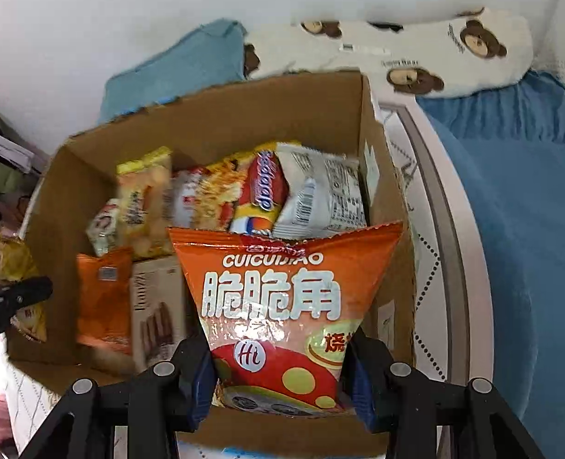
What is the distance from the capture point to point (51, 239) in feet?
0.794

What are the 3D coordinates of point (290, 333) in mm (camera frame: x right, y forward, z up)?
(2, 84, -32)

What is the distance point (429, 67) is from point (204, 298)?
897 millimetres

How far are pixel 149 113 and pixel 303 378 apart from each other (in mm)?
251

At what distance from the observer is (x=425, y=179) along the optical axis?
25.9 centimetres

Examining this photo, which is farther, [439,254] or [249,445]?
[439,254]

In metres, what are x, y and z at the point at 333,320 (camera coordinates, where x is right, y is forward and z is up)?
(0.016, 0.083, -0.028)

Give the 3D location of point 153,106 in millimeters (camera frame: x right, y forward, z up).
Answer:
(-117, 225, 113)

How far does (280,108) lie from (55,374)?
0.337 metres

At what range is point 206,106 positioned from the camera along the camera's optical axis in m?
0.228

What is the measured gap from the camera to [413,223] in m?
0.241

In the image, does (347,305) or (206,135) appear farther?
(206,135)

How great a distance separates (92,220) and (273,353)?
32.2 cm

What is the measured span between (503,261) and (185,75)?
104.0 cm

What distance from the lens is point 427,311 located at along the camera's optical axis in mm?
208

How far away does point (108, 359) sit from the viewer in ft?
0.790

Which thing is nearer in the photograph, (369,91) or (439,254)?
(369,91)

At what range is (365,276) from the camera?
8.6cm

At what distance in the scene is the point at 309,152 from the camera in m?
0.250

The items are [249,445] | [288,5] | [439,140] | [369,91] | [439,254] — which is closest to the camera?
[249,445]

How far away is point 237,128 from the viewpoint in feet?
0.824

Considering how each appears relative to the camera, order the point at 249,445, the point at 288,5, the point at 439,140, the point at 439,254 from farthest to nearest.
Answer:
the point at 288,5, the point at 439,140, the point at 439,254, the point at 249,445

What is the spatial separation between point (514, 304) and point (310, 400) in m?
0.239
